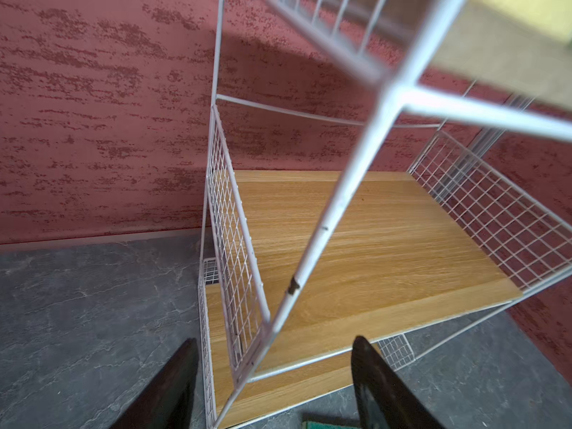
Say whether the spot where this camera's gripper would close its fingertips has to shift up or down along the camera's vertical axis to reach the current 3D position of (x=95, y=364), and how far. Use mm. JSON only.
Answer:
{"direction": "down", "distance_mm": 139}

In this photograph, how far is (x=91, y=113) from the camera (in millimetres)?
305

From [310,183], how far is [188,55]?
8.48 inches

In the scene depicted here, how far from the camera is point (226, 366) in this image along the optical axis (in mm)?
344

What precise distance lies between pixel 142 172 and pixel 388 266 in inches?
15.23

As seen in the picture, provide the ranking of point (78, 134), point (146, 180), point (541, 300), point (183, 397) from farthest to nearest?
point (541, 300) > point (146, 180) > point (78, 134) > point (183, 397)

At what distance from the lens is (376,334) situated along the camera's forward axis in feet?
0.611

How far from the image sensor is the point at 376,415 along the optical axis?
0.078m

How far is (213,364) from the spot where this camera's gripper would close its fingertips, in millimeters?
305

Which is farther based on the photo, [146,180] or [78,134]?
[146,180]

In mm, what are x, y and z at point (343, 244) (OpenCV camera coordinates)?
(55, 27, 238)

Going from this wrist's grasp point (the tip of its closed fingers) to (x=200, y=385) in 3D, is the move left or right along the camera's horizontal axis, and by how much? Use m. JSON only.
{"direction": "left", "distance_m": 0.116}

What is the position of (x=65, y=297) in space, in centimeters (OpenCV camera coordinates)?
(-33.7, 11.9, 35.2)

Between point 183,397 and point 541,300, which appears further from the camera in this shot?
point 541,300

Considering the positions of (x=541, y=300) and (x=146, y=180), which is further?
(x=541, y=300)

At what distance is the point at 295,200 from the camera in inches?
10.39

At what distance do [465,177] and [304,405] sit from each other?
715mm

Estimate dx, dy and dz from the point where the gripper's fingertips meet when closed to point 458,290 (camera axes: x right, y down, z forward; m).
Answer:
(0.169, 0.018, 0.145)

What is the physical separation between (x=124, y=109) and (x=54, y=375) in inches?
13.21

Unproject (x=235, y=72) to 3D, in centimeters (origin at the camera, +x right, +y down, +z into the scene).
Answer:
(-7.2, -18.5, 33.2)

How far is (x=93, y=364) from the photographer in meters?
0.313

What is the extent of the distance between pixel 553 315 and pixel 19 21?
3.409ft

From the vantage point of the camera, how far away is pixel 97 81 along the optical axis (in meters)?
0.283

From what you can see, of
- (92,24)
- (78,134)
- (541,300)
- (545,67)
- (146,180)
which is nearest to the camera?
(545,67)

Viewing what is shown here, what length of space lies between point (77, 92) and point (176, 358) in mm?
354

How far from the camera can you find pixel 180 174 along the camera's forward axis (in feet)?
1.365

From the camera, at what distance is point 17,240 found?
0.396m
